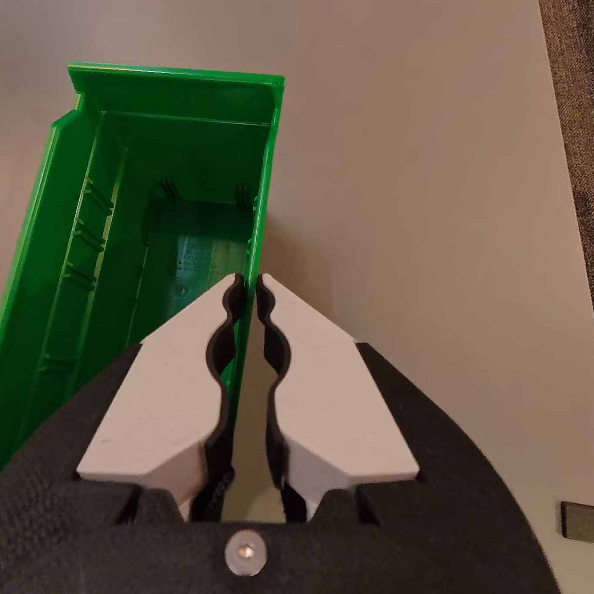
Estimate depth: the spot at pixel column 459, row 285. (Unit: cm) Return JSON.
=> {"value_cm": 25.8}
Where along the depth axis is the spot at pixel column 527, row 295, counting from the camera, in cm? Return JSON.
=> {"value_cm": 25.9}
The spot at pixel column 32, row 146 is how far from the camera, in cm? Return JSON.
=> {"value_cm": 26.1}
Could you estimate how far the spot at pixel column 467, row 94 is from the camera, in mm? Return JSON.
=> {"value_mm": 296}
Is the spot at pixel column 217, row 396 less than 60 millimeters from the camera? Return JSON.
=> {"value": false}
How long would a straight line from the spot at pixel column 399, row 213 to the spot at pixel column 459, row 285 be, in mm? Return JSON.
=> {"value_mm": 65}
